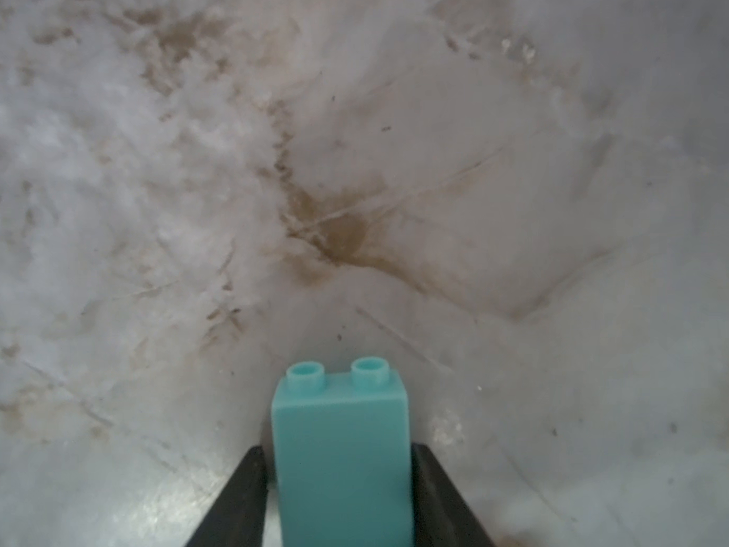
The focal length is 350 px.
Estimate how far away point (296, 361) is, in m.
0.095
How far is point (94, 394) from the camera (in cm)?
9.5
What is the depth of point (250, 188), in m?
0.091
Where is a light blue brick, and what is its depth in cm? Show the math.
Position in the image: (338, 415)
Endpoints: (275, 466), (410, 456)
Span in the image = sqrt((410 - 275)^2 + (466 - 456)^2) = 135 px
True span: about 3.1 cm
Depth = focal length * true span / span in the image = 350 * 3.1 / 135 = 8.0 cm
